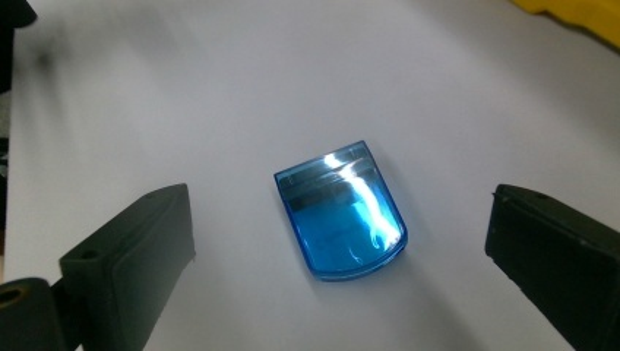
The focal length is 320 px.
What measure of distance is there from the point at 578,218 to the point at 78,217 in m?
0.236

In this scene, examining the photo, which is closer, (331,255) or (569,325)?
(569,325)

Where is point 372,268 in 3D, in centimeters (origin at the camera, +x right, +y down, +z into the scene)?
(2.7, 4.0, 13.7)

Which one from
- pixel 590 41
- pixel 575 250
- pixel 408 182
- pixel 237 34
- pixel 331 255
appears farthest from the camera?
pixel 237 34

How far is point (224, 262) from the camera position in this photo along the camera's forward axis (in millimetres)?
165

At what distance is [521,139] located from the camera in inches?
6.71

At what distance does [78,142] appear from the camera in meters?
0.222

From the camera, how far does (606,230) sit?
0.067 m

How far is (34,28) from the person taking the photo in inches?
11.93

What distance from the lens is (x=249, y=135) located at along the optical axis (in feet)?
0.660

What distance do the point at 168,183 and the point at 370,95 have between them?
0.448 ft

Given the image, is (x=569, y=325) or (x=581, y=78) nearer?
(x=569, y=325)

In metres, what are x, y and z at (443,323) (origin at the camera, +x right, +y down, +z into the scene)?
(0.058, 0.064, 0.136)

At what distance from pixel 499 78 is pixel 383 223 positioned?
124 millimetres

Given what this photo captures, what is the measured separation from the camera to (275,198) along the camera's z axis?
0.178 meters

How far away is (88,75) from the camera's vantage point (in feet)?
0.842

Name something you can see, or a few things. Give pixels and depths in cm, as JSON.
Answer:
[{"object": "blue box", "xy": [339, 220], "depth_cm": 14.7}]

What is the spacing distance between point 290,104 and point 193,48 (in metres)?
0.105
